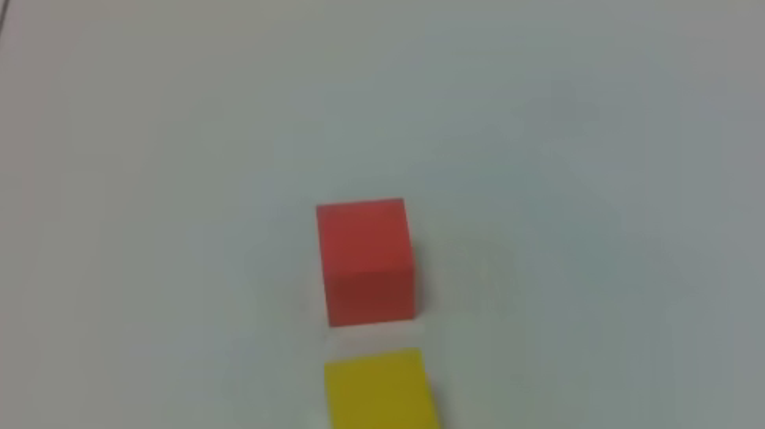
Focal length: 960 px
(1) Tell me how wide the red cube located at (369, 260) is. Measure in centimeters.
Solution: 4.0 centimeters
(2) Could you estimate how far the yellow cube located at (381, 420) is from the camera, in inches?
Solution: 14.5 inches
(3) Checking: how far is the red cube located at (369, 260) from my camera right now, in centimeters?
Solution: 41.6 centimeters
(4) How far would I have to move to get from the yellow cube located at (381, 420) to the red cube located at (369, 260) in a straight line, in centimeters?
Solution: 8.0 centimeters
